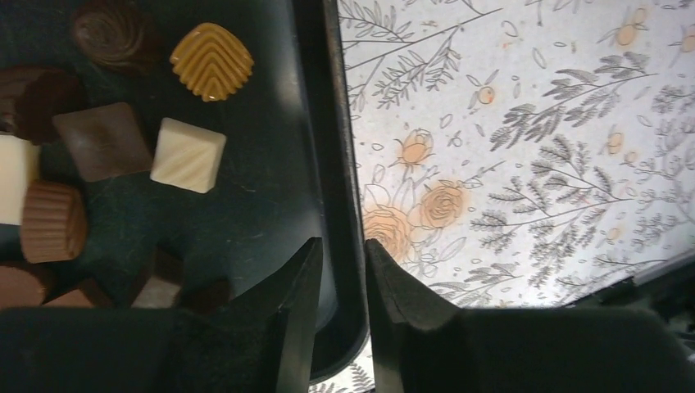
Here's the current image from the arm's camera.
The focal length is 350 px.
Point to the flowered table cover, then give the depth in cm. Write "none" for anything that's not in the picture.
(533, 164), 20.9 centimetres
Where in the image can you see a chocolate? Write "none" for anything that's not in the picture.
(187, 155)
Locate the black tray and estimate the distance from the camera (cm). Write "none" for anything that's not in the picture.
(324, 164), 17.5 centimetres
